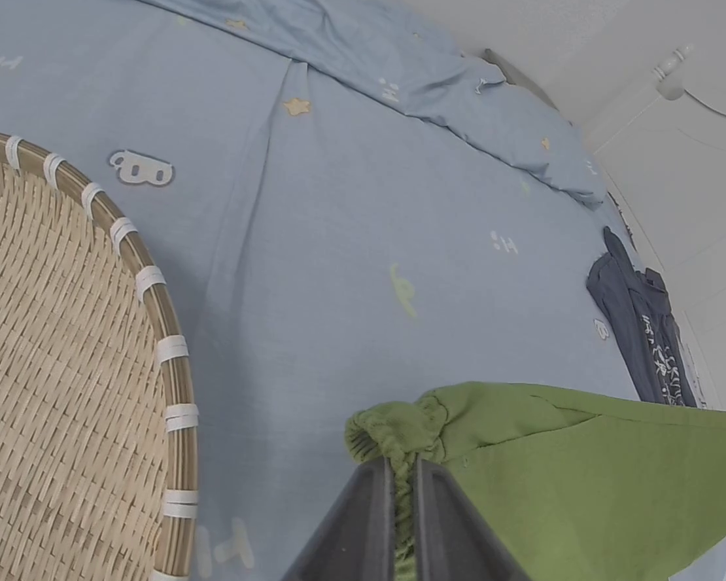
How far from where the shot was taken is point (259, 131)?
0.30 metres

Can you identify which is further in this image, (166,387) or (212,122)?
(212,122)

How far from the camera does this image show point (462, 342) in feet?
0.97

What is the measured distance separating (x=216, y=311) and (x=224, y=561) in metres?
0.14

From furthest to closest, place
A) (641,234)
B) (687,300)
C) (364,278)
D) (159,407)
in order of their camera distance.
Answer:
(641,234) → (687,300) → (364,278) → (159,407)

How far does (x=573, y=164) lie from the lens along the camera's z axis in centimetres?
65.1

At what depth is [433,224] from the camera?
0.36 meters

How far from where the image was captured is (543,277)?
0.43 m

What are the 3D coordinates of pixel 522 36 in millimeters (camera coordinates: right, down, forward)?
(685, -1142, 1185)

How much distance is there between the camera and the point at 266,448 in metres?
0.18

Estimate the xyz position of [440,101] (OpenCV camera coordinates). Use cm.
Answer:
(11.9, -30.3, 48.9)

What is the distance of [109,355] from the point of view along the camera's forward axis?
14.8 centimetres

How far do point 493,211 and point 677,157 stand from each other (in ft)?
2.96

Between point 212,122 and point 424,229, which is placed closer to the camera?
point 212,122

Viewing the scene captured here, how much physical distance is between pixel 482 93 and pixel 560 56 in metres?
1.24

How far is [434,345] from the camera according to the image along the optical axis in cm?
27.7

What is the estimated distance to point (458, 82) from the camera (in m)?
0.52

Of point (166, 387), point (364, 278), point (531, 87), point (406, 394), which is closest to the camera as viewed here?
point (166, 387)

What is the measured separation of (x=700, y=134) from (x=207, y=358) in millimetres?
1322

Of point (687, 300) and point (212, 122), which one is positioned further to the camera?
point (687, 300)

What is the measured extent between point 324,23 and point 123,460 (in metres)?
0.54

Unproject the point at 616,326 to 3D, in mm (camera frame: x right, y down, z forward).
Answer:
(420, 62, 471)
